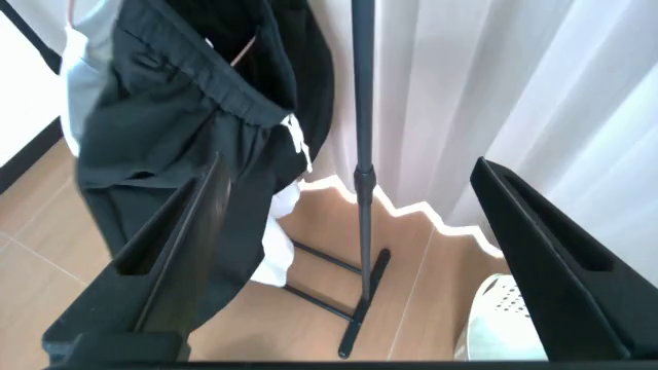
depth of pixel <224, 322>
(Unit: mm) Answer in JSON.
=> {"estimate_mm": 1206}
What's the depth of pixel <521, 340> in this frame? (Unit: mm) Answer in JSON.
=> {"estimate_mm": 1029}
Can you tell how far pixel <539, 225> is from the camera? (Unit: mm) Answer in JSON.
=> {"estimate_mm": 96}
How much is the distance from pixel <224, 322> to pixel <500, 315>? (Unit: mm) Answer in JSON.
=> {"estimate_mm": 957}
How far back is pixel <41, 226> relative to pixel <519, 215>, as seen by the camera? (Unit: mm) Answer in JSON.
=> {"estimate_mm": 1406}
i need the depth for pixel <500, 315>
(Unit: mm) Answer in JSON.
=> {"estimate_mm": 1067}
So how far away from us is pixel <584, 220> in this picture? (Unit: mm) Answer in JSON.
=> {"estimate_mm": 899}
